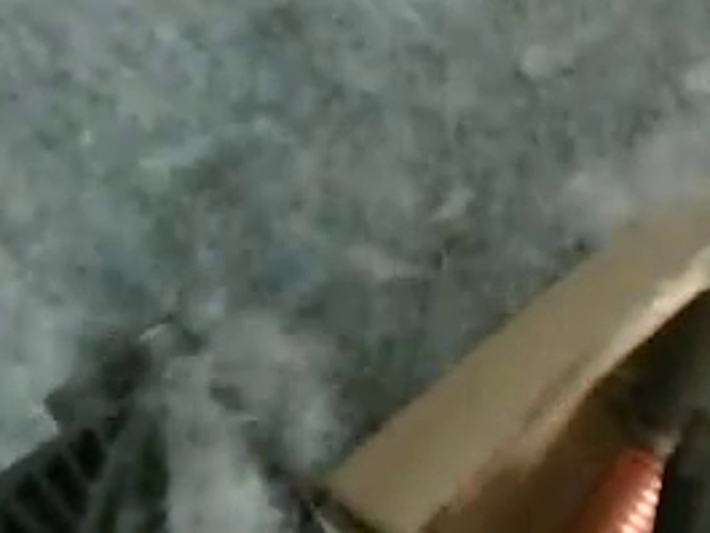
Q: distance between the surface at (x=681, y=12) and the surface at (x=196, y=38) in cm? 6.0
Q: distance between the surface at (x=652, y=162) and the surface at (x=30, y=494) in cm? 8.6
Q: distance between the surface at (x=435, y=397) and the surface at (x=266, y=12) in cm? 4.9
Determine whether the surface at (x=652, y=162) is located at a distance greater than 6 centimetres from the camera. yes
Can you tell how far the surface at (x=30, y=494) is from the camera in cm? 10.2
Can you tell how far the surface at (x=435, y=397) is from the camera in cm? 13.8
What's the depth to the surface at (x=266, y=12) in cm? 14.0
